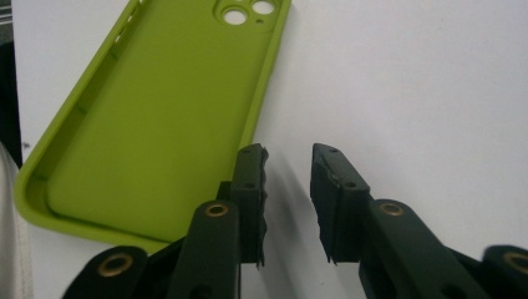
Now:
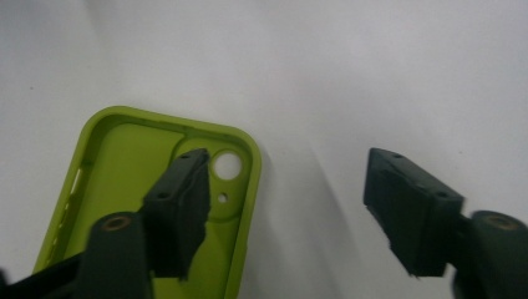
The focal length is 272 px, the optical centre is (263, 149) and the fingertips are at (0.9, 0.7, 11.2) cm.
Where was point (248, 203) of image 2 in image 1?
[278, 28]
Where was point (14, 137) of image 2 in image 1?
out of view
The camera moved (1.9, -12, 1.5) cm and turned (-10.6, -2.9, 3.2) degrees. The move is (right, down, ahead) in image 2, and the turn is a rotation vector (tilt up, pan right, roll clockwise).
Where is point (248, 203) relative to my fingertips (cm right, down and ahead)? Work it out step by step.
In image 1: (278, 28)
Lens distortion: small
Corrected for the turn = (278, 28) rotated by (10.6, 2.9, -3.2) degrees = (285, -40)
Shift in y = -40 - 203 = -243 px
Pixels from centre = -40 - 149 = -189 px
Depth = (focal length * move down - pixels from centre * move ahead) / shift = (272 * (-12) - (-189) * 1.5) / (-243) = (-3264 - (-283.5)) / (-243) = -2980.5 / (-243) = 12.3 cm
Right of the camera = (x - centre x) * depth / focal length = (248 - 263) * 12.3 / 272 = -0.7 cm
Down from the camera = (y - centre y) * depth / focal length = (203 - 149) * 12.3 / 272 = 2.4 cm
From the fingertips = (right, down, depth) - fingertips = (-0.7, 2.4, 12.3) - (0.9, 0.7, 11.2) = (-1.6, 1.7, 1.1) cm
Between the fingers? no
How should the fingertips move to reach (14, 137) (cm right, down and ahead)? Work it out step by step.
In image 1: out of view, so can't triangulate
Depth ~ 12.6 cm
Right of the camera ~ -11.7 cm
Down from the camera ~ -0.5 cm
From the fingertips = (right, down, depth) - fingertips = (-11.7, -0.5, 12.6) - (0.9, 0.7, 11.2) = (-12.6, -1.2, 1.4) cm
Between the fingers? no
